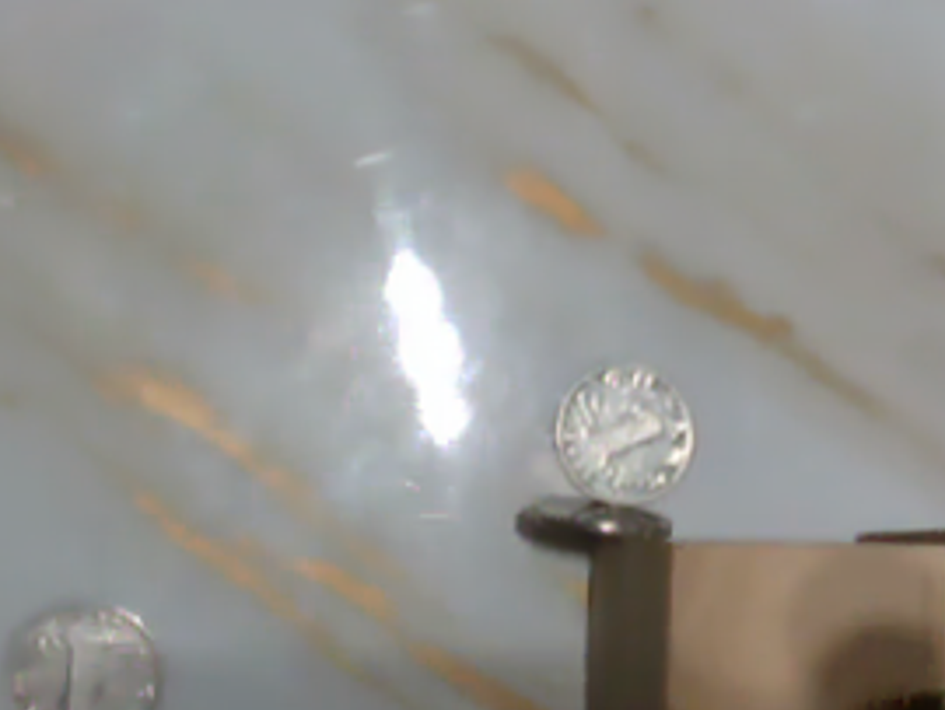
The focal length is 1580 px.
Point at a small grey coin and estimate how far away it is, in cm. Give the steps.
Position in the image: (82, 655)
Edges: (12, 684), (159, 674)
Size in pixels = sqrt((159 - 12)**2 + (684 - 674)**2) = 147 px
Physical size ~ 2.3 cm
Depth = focal length * physical size / size in pixels = 1580 * 2.3 / 147 = 24.7 cm
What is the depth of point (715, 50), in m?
0.28
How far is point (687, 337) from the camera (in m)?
0.29
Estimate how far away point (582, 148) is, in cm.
28.1
